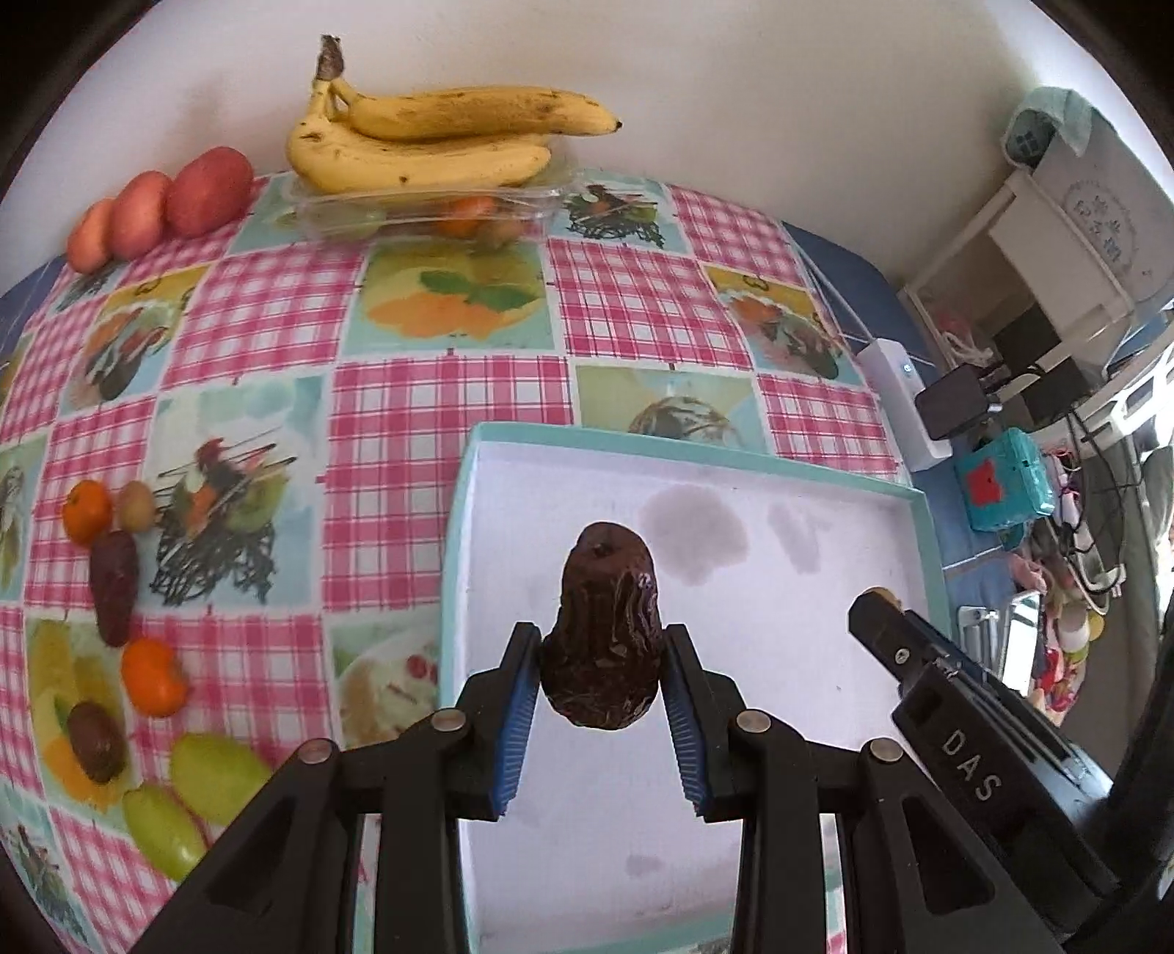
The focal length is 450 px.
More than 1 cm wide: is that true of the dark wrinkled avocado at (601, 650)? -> yes
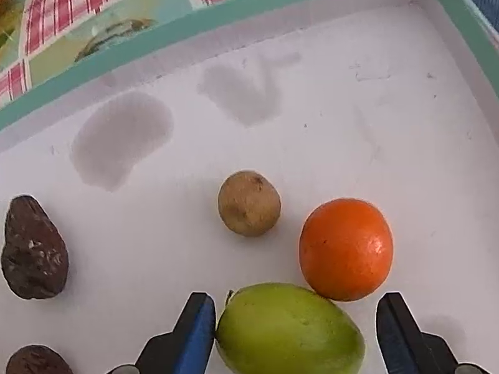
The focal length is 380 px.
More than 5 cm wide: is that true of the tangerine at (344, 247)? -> no
